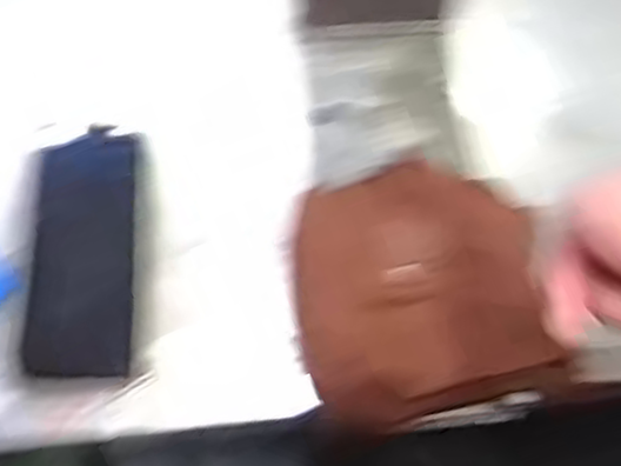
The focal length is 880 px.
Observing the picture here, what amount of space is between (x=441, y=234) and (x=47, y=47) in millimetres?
415

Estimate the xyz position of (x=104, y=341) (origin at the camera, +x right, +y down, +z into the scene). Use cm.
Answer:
(-10.7, 5.6, 45.7)

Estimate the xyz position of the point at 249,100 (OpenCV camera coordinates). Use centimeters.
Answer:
(-5.0, -10.9, 72.7)

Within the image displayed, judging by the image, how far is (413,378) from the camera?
43.8cm

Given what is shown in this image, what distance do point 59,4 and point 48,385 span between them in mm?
381

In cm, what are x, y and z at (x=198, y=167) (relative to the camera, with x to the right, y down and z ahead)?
(-9.4, -5.5, 74.3)

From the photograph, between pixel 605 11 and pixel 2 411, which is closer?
pixel 2 411

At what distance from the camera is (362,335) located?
445 millimetres

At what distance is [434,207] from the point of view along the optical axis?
46.9cm

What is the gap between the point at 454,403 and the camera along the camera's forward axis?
43.5 cm

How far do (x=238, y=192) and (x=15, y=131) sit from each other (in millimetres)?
186

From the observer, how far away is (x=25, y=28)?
0.721 m

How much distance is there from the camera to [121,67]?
723mm

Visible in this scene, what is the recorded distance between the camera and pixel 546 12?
604mm

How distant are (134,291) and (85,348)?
42 mm

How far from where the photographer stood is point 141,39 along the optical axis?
0.723 meters

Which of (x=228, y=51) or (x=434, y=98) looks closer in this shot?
(x=434, y=98)

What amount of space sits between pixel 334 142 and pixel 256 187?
23.2 centimetres

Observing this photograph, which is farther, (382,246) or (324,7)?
(324,7)

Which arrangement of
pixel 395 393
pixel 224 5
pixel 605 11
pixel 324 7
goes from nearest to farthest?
pixel 395 393 < pixel 324 7 < pixel 605 11 < pixel 224 5

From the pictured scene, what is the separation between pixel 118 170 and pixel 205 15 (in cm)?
27.8

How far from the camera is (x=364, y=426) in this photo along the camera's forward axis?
45.1 centimetres

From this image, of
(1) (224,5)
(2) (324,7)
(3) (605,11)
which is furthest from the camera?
(1) (224,5)
